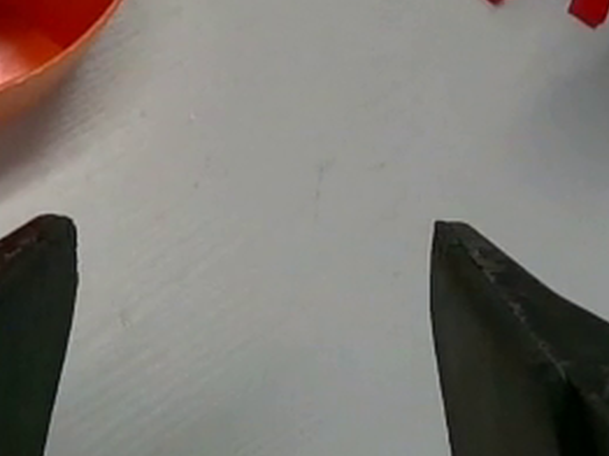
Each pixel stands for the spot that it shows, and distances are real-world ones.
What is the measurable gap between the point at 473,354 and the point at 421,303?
0.28m

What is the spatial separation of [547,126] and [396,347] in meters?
0.13

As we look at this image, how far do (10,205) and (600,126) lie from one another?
27.4cm

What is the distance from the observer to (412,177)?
39.7cm

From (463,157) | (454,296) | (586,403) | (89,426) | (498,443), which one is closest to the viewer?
(586,403)

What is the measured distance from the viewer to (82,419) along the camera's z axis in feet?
1.10

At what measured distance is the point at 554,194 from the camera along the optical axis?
1.391 ft

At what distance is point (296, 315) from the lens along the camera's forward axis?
0.37 meters

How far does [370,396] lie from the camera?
1.249ft

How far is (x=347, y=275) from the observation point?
381mm

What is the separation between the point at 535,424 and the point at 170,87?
0.29 meters

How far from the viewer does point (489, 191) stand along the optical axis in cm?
41.1

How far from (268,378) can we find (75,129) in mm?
122

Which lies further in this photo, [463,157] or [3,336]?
[463,157]

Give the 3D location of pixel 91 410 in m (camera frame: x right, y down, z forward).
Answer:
(-0.078, 0.066, 0.338)

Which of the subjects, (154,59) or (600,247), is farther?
(600,247)

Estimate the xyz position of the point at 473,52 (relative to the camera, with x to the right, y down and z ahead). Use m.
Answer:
(0.077, -0.080, 0.414)

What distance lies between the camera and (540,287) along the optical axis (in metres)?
0.11

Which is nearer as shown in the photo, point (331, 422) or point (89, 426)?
point (89, 426)

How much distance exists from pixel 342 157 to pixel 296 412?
0.345 ft

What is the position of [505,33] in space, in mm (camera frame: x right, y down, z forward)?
(94, -91, 422)

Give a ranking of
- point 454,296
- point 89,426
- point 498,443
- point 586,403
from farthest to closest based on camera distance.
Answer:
point 89,426 > point 454,296 > point 498,443 > point 586,403

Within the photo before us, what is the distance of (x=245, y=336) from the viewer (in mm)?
362
